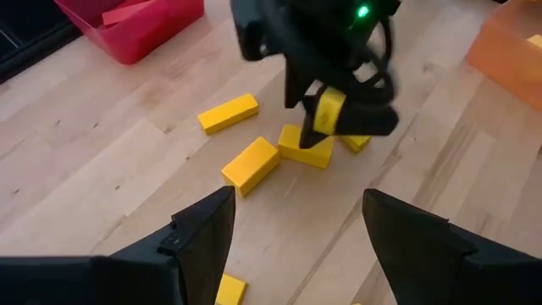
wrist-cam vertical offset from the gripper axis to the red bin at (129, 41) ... Up 7.6 centimeters
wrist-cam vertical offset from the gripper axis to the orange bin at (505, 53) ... Up 5.9 centimeters
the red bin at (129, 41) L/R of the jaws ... Left
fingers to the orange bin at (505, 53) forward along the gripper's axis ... 28.4 centimeters
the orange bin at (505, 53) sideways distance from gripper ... Right 29.2 centimeters
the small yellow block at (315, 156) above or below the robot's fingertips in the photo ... Above
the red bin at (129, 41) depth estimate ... 37.8 centimeters
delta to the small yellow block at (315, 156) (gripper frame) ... Right 3.6 centimeters, then down 5.0 centimeters, then forward 19.1 centimeters
